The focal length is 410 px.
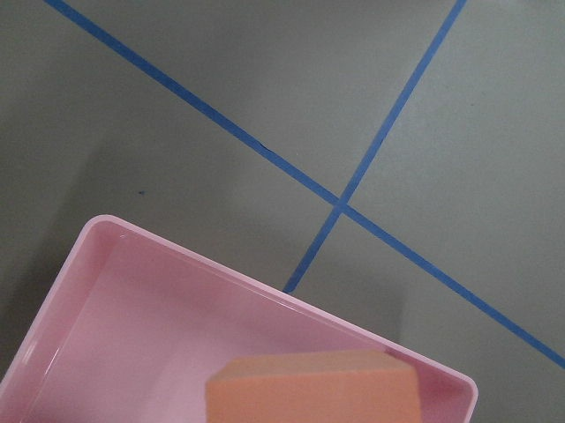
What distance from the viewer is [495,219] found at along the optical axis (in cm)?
46.1

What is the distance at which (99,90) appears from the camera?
367 mm

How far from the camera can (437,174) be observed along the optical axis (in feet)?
1.463

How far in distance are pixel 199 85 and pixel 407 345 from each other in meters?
0.336

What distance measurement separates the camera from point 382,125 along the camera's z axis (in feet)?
1.420

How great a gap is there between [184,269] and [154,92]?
0.165 m

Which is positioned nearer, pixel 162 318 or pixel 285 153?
pixel 162 318

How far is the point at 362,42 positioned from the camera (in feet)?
1.418

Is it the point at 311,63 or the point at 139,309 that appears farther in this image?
the point at 311,63

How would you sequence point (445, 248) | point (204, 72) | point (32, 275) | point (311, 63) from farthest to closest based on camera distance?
point (445, 248), point (311, 63), point (204, 72), point (32, 275)

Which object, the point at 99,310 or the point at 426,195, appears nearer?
the point at 99,310

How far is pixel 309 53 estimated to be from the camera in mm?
417

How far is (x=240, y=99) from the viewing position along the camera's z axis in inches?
15.66

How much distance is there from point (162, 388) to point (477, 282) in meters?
0.342

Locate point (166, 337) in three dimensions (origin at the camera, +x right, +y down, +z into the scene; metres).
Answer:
(-0.104, 0.111, 0.367)

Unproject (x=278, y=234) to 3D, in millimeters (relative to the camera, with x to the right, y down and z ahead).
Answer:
(-4, 21, 401)

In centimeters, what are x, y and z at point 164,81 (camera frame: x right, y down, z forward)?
(-11.0, -12.3, 38.1)

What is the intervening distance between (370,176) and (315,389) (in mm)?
326

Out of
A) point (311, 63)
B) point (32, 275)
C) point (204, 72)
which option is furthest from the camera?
point (311, 63)

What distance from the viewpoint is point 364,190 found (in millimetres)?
424

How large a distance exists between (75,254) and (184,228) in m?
0.123

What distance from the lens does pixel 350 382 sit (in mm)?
125

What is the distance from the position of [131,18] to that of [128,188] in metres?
0.158
